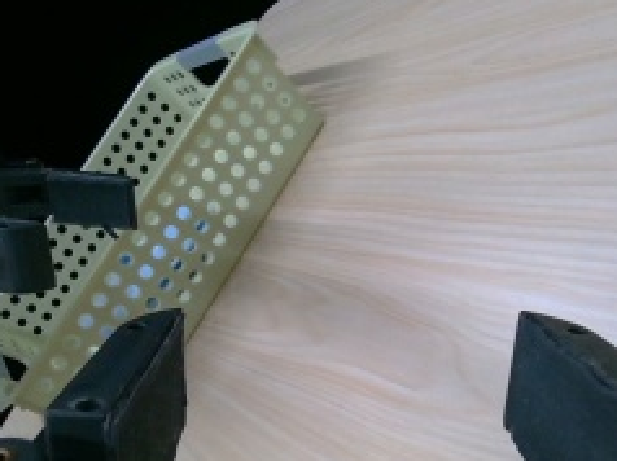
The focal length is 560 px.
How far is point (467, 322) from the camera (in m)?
0.233
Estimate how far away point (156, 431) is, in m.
0.084
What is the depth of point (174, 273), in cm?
37.0
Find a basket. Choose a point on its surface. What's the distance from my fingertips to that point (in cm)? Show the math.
Where the fingertips would meet: pixel (336, 348), depth ≈ 11.2 cm
Basket: pixel (206, 143), depth ≈ 36.5 cm
Forward = object depth − fingertip depth = 36.5 − 11.2 = 25.3 cm
Right of the fingertips ≈ -6.4 cm
Down from the fingertips ≈ -11.5 cm
Total distance = √(forward² + right² + down²) = √(25.3² + (-6.4)² + (-11.5)²) = 28.5 cm
